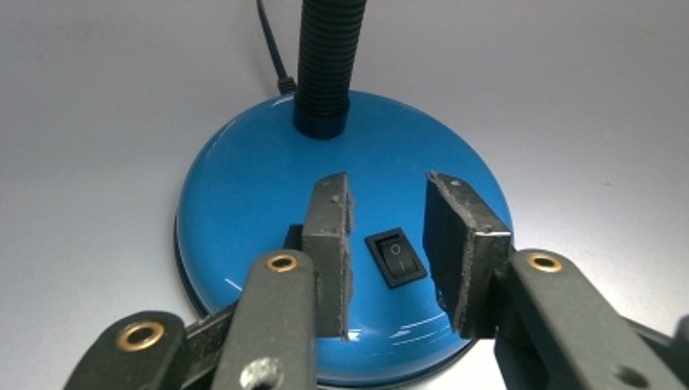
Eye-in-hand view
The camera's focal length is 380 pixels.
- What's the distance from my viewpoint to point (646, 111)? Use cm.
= 25.5
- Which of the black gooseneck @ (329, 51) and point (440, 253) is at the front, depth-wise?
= point (440, 253)
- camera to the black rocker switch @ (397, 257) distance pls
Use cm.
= 13.0
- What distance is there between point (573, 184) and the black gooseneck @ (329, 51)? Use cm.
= 15.1
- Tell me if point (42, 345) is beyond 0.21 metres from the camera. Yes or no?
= no
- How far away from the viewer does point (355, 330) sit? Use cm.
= 11.6
